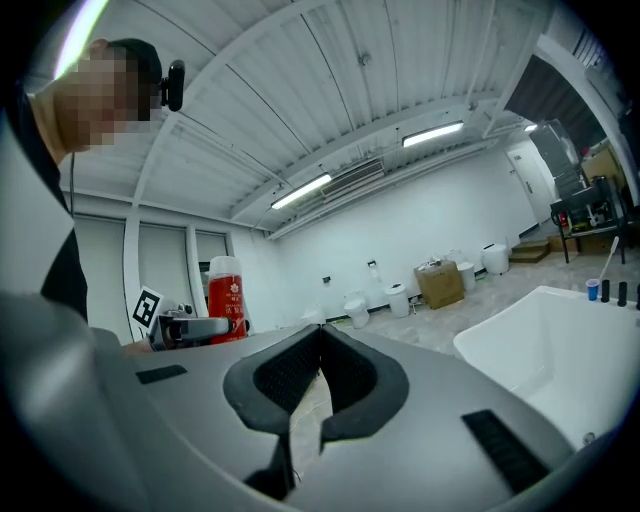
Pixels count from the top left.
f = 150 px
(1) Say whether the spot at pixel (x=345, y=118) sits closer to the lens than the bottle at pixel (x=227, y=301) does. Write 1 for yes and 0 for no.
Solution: 0
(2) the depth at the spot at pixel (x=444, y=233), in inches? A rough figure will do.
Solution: Maybe 105 inches.
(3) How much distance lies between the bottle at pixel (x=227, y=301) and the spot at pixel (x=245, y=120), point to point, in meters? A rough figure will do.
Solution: It's about 1.96 meters.
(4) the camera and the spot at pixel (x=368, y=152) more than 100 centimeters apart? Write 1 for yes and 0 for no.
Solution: 1
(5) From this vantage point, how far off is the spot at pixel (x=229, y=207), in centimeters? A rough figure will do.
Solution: Maybe 267 centimeters.
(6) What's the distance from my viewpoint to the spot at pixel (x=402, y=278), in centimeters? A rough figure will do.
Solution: 300 centimeters.
